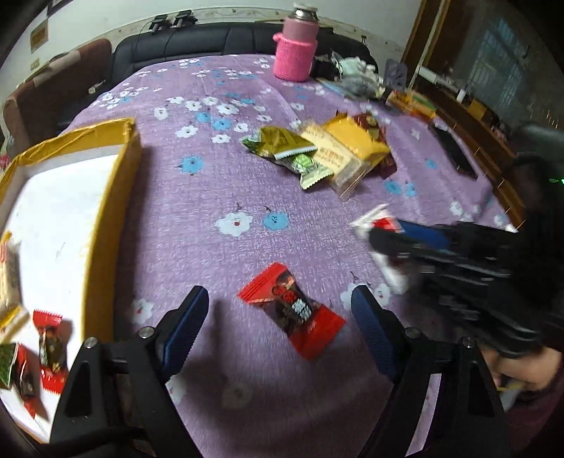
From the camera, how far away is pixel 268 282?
13.2cm

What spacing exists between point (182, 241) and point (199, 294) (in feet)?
0.191

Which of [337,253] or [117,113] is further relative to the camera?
[117,113]

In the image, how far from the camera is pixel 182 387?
9.3 centimetres

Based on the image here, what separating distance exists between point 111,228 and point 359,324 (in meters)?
0.166

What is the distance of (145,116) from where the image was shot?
0.689ft

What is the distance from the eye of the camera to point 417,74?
2.966ft

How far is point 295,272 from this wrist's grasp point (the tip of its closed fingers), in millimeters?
22

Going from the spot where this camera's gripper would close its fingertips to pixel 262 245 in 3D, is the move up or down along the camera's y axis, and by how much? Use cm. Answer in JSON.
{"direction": "up", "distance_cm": 2.6}

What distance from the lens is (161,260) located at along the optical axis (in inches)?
5.33

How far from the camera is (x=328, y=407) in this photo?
9.8 centimetres

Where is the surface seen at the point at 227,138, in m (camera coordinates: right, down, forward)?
(-0.058, -0.104, 0.220)

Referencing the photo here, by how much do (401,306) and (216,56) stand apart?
2.219 ft

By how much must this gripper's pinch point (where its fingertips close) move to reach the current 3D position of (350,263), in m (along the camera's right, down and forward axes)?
(0.055, -0.011, 0.029)

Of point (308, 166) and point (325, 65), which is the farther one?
point (325, 65)

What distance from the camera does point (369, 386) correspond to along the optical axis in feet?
0.352

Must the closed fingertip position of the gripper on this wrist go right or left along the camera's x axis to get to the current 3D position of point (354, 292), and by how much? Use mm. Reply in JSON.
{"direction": "right", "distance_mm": 42}

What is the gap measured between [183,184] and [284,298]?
0.430ft

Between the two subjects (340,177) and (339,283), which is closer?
(339,283)

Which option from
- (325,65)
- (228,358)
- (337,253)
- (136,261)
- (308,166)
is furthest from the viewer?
(325,65)

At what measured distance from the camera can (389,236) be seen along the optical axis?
139 millimetres

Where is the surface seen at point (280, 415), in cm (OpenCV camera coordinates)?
(0.0, 10.6, 9.2)

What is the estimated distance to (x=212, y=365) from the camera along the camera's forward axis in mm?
105

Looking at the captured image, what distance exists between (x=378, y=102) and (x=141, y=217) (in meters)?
0.500

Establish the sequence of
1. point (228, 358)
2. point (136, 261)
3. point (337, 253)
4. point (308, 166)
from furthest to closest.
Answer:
point (308, 166) > point (337, 253) > point (136, 261) > point (228, 358)

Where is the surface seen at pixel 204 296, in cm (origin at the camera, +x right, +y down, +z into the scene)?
(-4.0, 3.4, 10.7)

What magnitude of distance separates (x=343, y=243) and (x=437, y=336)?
11.8cm
